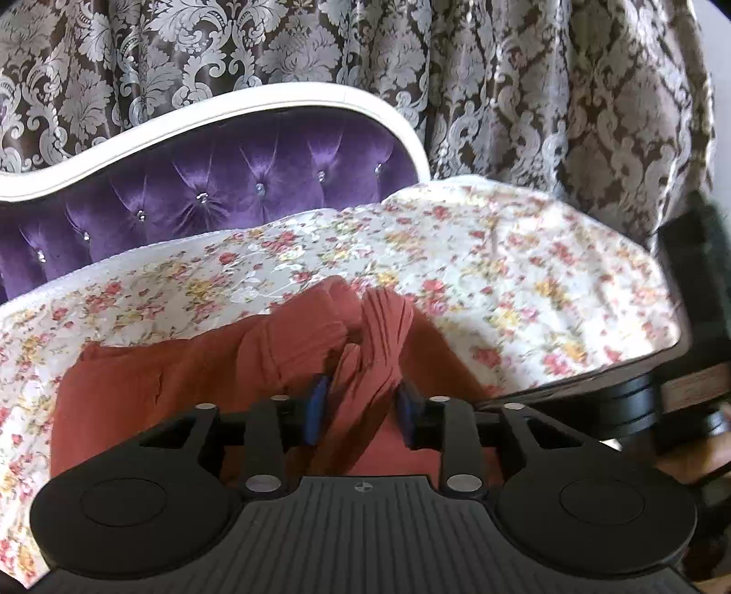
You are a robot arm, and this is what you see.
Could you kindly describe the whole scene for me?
A reddish-brown garment lies bunched up on a floral bedspread, with the black fingers of a gripper around a raised fold of it. Behind the bed are a purple tufted headboard with a white frame and a dark curtain with a pale ornate pattern. At the right edge, there is a blurry black device and part of what looks like a hand.
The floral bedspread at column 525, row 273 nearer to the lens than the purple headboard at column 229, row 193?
Yes
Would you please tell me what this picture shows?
A black gripper is at a reddish-brown piece of clothing lying on a bed with a floral cover.
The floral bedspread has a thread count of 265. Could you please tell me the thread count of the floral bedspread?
A thread count of 265.
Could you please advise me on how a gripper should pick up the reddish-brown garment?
Pinch a raised fold of the fabric firmly and lift it slowly so that it doesn't slip or snag.
